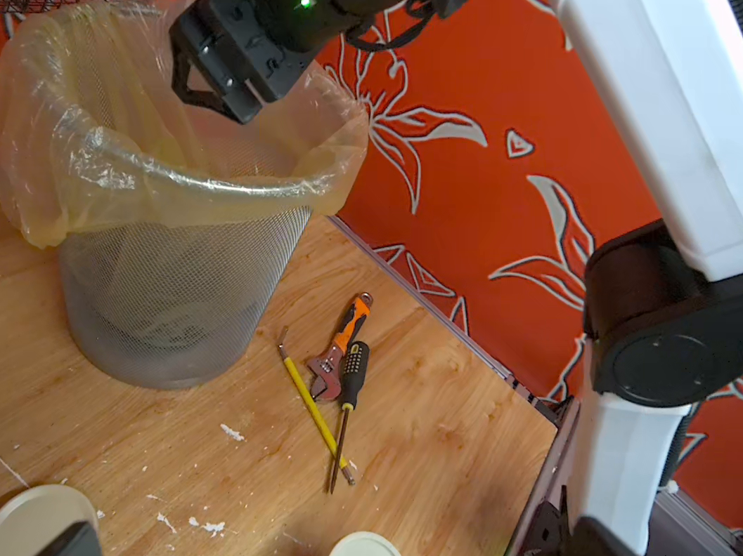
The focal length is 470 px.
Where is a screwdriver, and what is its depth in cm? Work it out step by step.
Pixel: (356, 357)
Edge pixels: (329, 493), (358, 341)
Apparent size = sqrt((358 - 329)^2 + (493 - 341)^2) = 155 px
Physical size: about 18.3 cm
Depth = focal length * physical size / apparent size = 470 * 18.3 / 155 = 55.5 cm
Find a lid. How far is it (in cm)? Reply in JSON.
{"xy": [42, 510], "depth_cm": 38.7}
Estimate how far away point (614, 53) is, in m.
0.212
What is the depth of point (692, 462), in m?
0.688
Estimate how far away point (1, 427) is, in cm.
43.0
